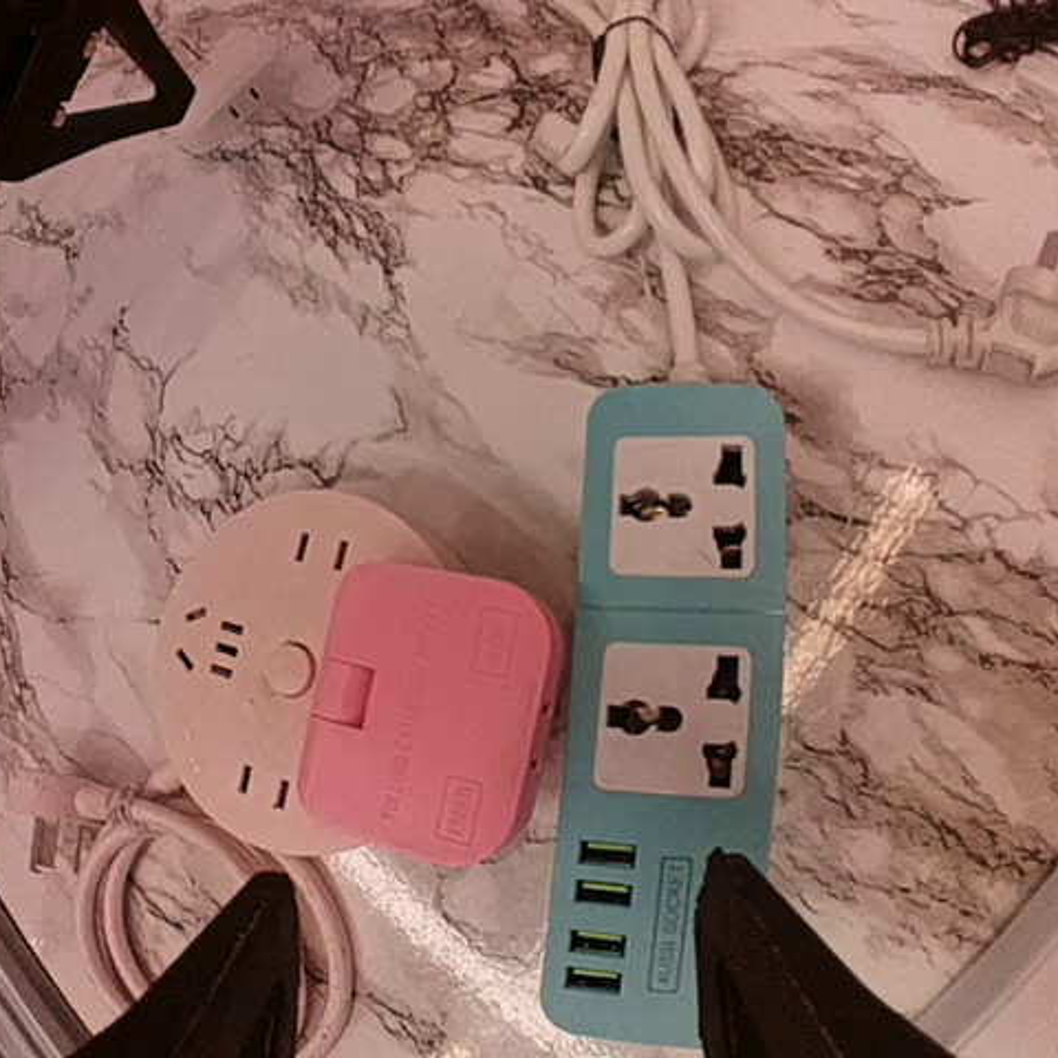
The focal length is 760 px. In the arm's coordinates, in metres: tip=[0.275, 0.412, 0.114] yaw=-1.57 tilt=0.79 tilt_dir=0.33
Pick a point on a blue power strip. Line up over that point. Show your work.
Blue power strip: at (679, 638)
Going straight down, the gripper lands at: (589, 840)
Error right in the image ≈ 0.022 m
Error up in the image ≈ 0.045 m
Image right, in the arm's axes = (cos(yaw), sin(yaw)) = (cos(-1.57), sin(-1.57)) = (0.001, -1.000)
Image up, in the arm's axes = (-sin(yaw), cos(yaw)) = (1.000, 0.001)
Move = error right × image right + error up × image up = 0.022 × (0.001, -1.000) + 0.045 × (1.000, 0.001) = (0.045, -0.022) m
New position = tip + move = (0.275, 0.412) + (0.045, -0.022) = (0.320, 0.390) m
Distance to move = √(0.045² + (-0.022)²) = 0.050 m
Lined up already (within 0.02 m)? 0.050 ≥ 0.02, so no
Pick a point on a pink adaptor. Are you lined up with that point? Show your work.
Pink adaptor: at (439, 684)
Going straight down, the gripper lands at: (589, 840)
Error right in the image ≈ -0.030 m
Error up in the image ≈ 0.036 m
Image right, in the arm's axes = (cos(yaw), sin(yaw)) = (cos(-1.57), sin(-1.57)) = (0.001, -1.000)
Image up, in the arm's axes = (-sin(yaw), cos(yaw)) = (1.000, 0.001)
Move = error right × image right + error up × image up = -0.030 × (0.001, -1.000) + 0.036 × (1.000, 0.001) = (0.036, 0.030) m
New position = tip + move = (0.275, 0.412) + (0.036, 0.030) = (0.311, 0.442) m
Distance to move = √(0.036² + 0.030²) = 0.047 m
Lined up (within 0.02 m)? 0.047 ≥ 0.02, so no
